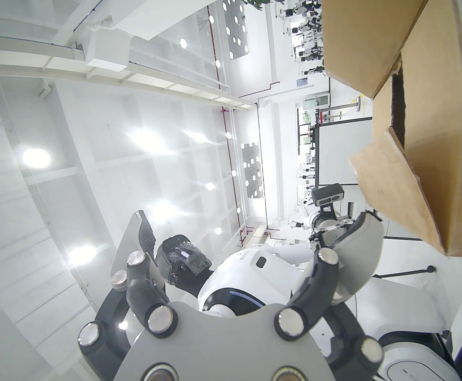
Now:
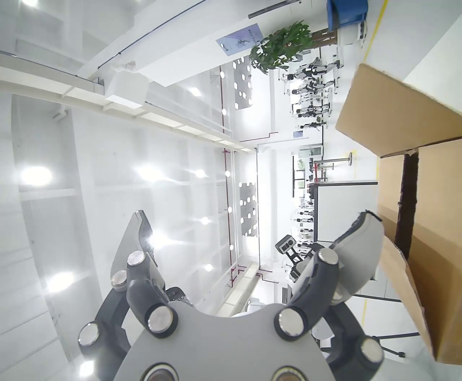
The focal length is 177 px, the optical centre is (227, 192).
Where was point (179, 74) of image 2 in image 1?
[161, 24]
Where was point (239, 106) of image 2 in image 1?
[235, 55]
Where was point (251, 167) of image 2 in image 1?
[252, 126]
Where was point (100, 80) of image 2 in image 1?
[78, 45]
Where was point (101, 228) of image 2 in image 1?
[111, 199]
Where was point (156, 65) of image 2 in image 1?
[134, 17]
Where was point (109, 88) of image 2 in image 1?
[88, 52]
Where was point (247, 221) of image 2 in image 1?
[253, 183]
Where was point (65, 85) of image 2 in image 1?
[42, 57]
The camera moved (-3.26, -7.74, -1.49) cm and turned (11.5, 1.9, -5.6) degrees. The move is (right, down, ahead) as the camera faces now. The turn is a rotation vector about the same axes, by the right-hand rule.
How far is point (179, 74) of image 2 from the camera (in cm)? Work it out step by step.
In image 1: (161, 24)
Lens distortion: too large to triangulate
Estimated depth ≈ 297.1 cm
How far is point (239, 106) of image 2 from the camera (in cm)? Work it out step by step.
In image 1: (235, 55)
Lens distortion: too large to triangulate
Estimated depth ≈ 570.0 cm
